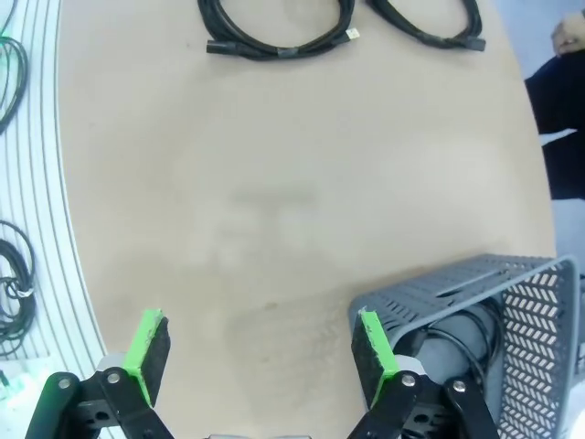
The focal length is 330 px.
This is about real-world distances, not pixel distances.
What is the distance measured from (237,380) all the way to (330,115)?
0.963 ft

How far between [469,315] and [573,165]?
0.541 metres

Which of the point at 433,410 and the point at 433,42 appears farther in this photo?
the point at 433,42

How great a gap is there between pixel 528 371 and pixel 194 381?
0.399 metres

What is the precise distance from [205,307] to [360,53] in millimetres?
317

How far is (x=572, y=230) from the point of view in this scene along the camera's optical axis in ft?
4.486

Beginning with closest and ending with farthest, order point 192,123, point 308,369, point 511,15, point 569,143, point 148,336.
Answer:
point 148,336 → point 192,123 → point 308,369 → point 569,143 → point 511,15

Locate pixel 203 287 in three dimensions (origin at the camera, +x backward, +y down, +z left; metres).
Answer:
(-0.318, 0.059, 0.088)

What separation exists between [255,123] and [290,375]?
0.861 ft

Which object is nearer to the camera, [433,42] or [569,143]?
[433,42]

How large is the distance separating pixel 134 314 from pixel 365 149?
29.3 cm

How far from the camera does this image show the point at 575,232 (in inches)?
54.01

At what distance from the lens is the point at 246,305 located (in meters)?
0.324

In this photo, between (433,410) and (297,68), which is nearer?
(433,410)

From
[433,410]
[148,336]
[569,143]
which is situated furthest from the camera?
[569,143]

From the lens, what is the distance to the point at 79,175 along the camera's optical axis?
299 millimetres

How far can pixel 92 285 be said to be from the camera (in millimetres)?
303

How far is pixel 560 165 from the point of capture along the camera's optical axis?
1.983 feet

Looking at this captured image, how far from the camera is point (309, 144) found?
0.326 m

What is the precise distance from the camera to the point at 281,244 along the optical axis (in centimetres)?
32.6

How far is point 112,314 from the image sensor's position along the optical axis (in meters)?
0.307

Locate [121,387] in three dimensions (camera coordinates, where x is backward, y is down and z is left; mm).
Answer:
(-87, 50, 54)

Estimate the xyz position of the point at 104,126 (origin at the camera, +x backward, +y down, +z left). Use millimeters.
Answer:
(-300, -106, 196)
